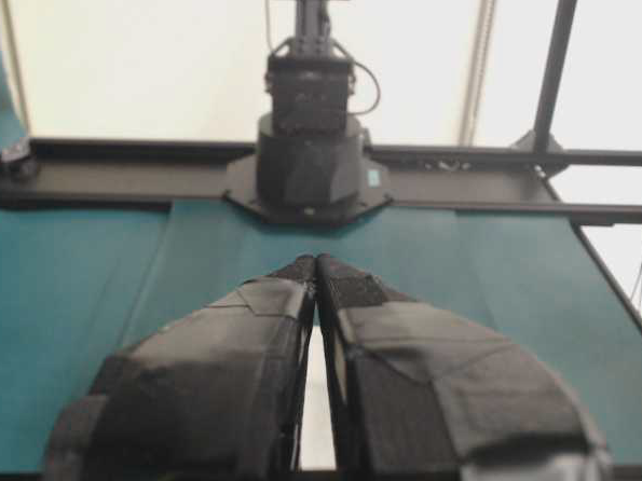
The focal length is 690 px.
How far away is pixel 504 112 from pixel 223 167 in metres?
0.767

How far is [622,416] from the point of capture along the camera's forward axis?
54.7 centimetres

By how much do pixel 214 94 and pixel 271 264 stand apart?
2.791 ft

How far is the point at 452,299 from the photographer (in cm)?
68.3

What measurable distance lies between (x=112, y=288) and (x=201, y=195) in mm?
206

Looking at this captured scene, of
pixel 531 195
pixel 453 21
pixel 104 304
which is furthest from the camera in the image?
pixel 453 21

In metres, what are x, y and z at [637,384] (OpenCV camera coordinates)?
(0.268, 0.122, 0.580)

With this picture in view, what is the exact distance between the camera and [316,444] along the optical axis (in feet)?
1.648

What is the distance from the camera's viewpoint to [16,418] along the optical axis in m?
0.539

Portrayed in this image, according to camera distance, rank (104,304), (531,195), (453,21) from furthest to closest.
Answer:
(453,21) > (531,195) > (104,304)

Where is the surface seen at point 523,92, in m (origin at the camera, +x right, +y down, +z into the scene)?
(0.432, -0.316, 1.459)

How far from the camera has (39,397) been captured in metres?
0.560

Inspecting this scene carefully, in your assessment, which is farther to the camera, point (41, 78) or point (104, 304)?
point (41, 78)

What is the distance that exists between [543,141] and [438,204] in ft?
0.772

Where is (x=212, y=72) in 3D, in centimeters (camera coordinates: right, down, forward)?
(-23.3, -35.9, 146.4)

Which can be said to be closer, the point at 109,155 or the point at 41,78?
the point at 109,155

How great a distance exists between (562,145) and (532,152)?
5.5cm

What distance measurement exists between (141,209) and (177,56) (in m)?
0.698

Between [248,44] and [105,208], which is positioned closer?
[105,208]

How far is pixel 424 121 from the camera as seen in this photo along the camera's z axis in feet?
4.960

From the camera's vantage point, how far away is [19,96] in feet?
4.927

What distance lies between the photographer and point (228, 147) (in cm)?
98.1

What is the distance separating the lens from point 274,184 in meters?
0.820
